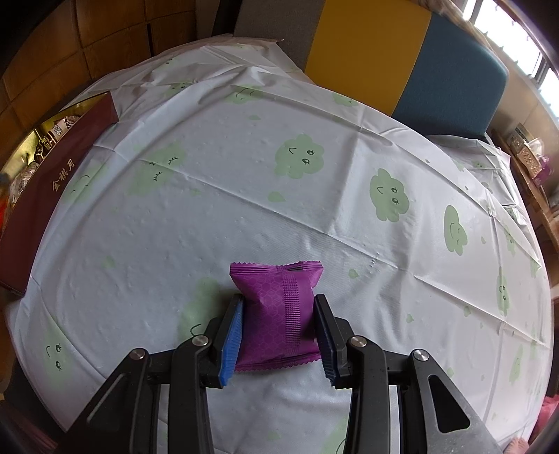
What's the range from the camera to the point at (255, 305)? Roughly 10.6 cm from the viewpoint.
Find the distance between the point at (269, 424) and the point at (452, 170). Roughly 37.2 cm in a straight line.
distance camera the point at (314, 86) Roughly 27.0 cm.
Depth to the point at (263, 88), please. Roughly 24.1 cm from the viewpoint.
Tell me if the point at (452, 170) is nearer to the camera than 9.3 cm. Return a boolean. false
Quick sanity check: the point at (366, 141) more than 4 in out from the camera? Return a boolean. true
